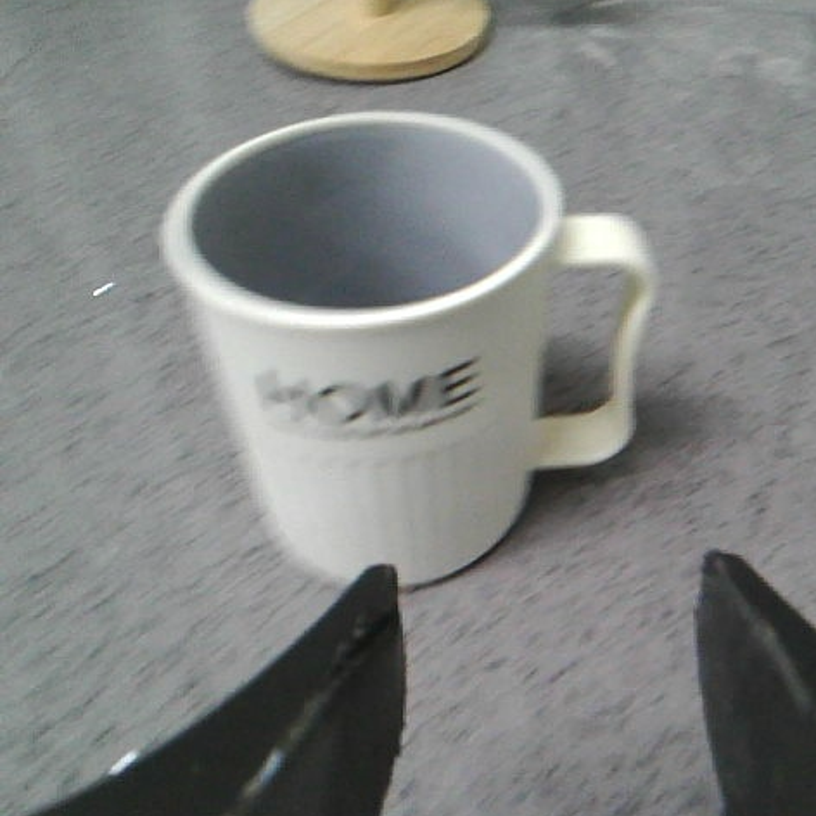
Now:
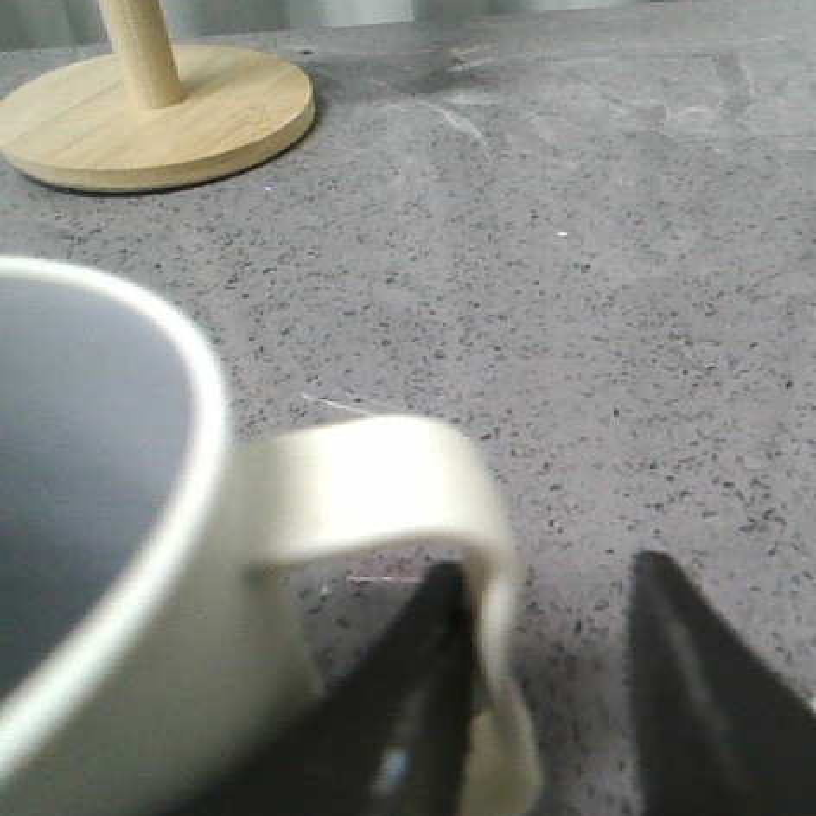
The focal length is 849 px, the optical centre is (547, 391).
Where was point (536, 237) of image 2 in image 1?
[652, 147]
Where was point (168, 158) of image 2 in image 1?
[384, 59]
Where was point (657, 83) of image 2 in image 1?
[756, 35]
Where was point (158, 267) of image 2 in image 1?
hidden
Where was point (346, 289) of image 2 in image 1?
hidden
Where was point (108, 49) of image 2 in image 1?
out of view
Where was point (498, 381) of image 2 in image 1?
hidden
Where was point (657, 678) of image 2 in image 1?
on the gripper
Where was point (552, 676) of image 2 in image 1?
[646, 401]
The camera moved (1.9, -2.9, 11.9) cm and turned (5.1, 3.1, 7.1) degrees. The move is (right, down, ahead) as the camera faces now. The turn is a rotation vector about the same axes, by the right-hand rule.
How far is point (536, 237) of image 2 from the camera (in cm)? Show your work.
Match in image 1: (652, 147)
Lens distortion: small
Corrected for the turn = (652, 147) rotated by (-5.1, -3.1, -7.1) degrees = (578, 220)
Disparity in x = 578 − 536 = 42 px
Pixels from centre = 578 − 547 = 31 px
Depth = (focal length × move right − pixels from centre × move ahead) ÷ disparity = (849 × 1.9 − 31 × 11.9) ÷ 42 = (1613.1 − 368.9) ÷ 42 = 1244.2 ÷ 42 = 29.6 cm
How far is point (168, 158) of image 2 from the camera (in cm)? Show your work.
Match in image 1: (384, 59)
Lens distortion: small
Corrected for the turn = (384, 59) rotated by (-5.1, -3.1, -7.1) degrees = (307, 164)
Disparity in x = 307 − 168 = 139 px
Pixels from centre = 307 − 547 = -240 px
Depth = (focal length × move right − pixels from centre × move ahead) ÷ disparity = (849 × 1.9 − (-240) × 11.9) ÷ 139 = (1613.1 − (-2856)) ÷ 139 = 4469.1 ÷ 139 = 32.2 cm
